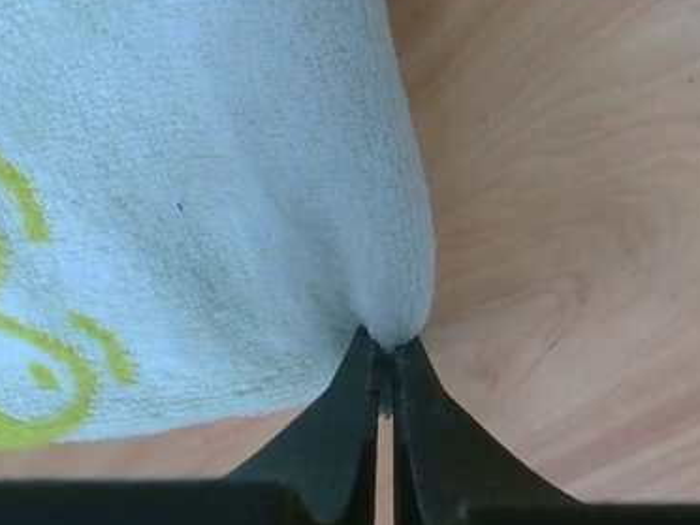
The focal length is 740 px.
What's the camera depth reading for pixel x=518, y=300 in m? Reply in plain English.
=> Its depth is about 0.141 m.
What's the camera depth reading for pixel x=620, y=66 in m? Reply in plain English.
=> Its depth is about 0.112 m.
What's the camera depth reading for pixel x=614, y=238 in m? Reply in plain English.
=> Its depth is about 0.130 m.
